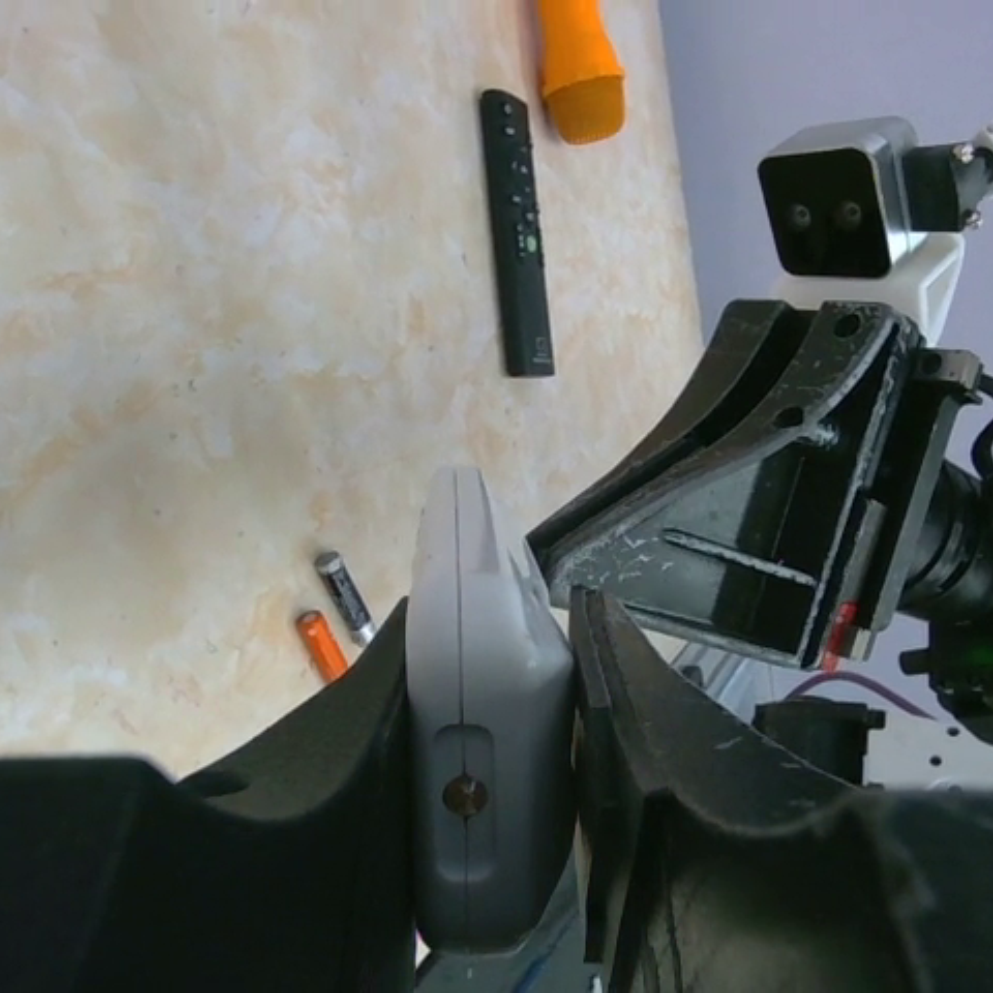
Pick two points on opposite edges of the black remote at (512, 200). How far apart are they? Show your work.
Actual size: about 14.9 cm
Endpoints: (502, 92), (530, 374)
Apparent size = sqrt((530 - 502)^2 + (374 - 92)^2) = 283 px
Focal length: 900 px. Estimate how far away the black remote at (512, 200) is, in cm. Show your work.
Depth = focal length * actual size / apparent size = 900 * 14.9 / 283 = 47.4 cm
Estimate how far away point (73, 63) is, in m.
0.268
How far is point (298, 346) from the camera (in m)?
0.346
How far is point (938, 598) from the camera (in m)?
0.293
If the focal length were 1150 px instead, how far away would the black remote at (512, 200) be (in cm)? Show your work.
Depth = focal length * actual size / apparent size = 1150 * 14.9 / 283 = 60.5 cm
